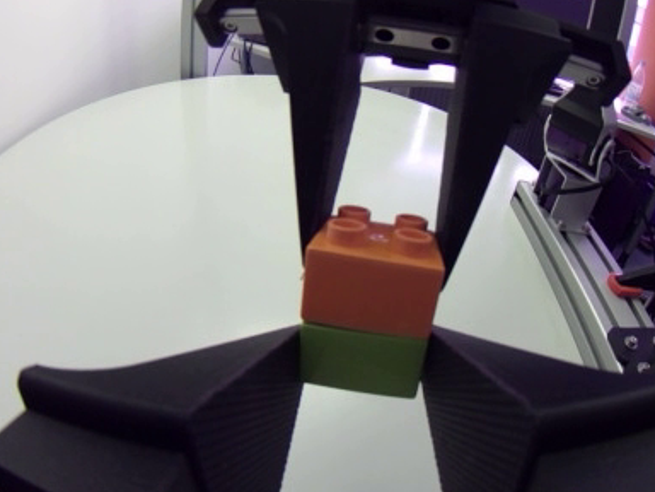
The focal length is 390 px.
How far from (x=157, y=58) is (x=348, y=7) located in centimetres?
119.8

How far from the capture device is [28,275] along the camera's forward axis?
1.017 ft

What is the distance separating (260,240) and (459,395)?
34.0cm

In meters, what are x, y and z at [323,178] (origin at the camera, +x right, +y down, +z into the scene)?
(-0.001, -0.018, 0.101)

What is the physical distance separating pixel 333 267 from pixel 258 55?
1449mm

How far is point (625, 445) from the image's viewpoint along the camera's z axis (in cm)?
3.3

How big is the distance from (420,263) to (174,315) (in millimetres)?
269

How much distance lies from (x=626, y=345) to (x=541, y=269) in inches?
6.29

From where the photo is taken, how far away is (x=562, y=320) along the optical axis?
32.9 cm

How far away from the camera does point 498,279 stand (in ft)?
1.22

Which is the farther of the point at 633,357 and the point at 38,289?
the point at 38,289

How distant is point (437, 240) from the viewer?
0.331 feet

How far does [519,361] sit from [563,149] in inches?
16.74

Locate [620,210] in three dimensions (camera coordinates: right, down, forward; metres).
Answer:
(1.486, -0.163, 1.564)

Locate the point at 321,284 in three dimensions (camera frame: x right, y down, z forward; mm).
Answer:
(-1, 9, 90)

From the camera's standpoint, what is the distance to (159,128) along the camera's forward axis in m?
0.60

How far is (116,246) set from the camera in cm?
36.0

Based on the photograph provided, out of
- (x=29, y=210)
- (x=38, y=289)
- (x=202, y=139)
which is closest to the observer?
(x=38, y=289)

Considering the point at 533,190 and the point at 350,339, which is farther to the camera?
the point at 533,190

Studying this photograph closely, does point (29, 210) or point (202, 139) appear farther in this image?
point (202, 139)

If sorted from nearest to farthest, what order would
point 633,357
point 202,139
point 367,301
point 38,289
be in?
point 367,301, point 633,357, point 38,289, point 202,139

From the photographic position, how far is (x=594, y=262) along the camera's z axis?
0.34m

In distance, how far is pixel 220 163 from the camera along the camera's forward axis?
1.696 feet
